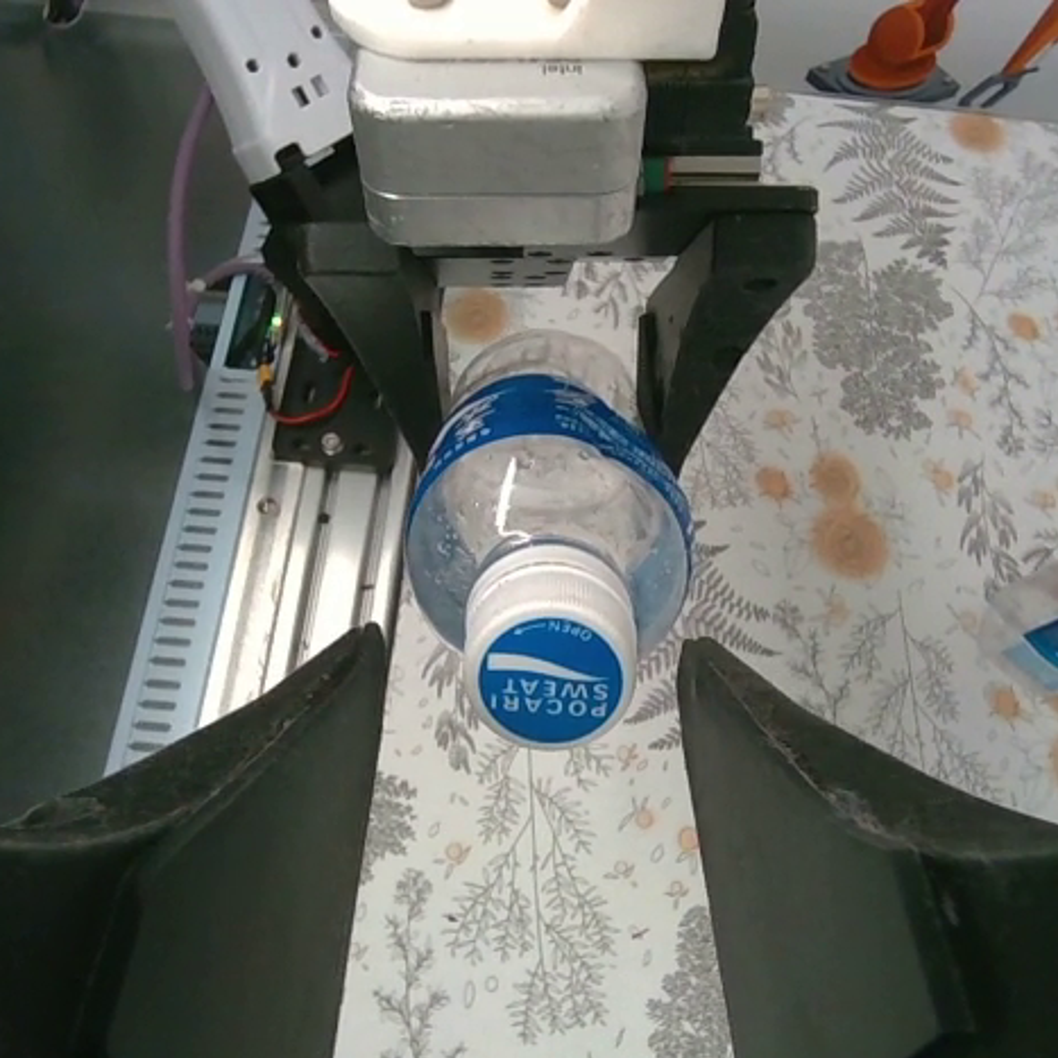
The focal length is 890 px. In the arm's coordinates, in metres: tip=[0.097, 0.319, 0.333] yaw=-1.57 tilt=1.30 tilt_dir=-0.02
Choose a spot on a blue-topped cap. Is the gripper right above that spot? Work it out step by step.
Blue-topped cap: at (551, 653)
Spot straight below the gripper: (530, 654)
Gap right in the picture ≈ 0.003 m
Gap up in the picture ≈ 0.000 m
Picture right, in the arm's axes = (cos(yaw), sin(yaw)) = (cos(-1.57), sin(-1.57)) = (0.001, -1.000)
Picture up, in the arm's axes = (-sin(yaw), cos(yaw)) = (1.000, 0.001)
Move = gap right · picture right + gap up · picture up = 0.003 · (0.001, -1.000) + 0.000 · (1.000, 0.001) = (0.000, -0.003) m
Goal = tip + move = (0.097, 0.319) + (0.000, -0.003) = (0.097, 0.316) m
Distance to move = √(0.000² + (-0.003)²) = 0.003 m
Lined up (within 0.02 m)? 0.003 < 0.02, so yes
